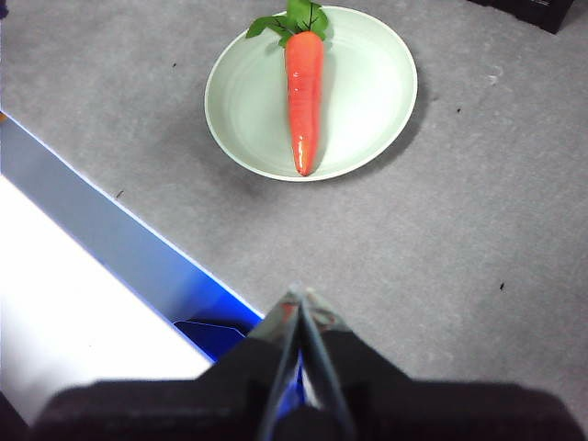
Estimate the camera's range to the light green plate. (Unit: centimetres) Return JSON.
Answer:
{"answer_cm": 40.2}
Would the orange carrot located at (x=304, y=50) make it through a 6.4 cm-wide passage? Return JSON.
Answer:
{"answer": true}
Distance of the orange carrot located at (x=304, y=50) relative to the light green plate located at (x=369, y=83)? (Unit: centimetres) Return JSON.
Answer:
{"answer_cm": 7.1}
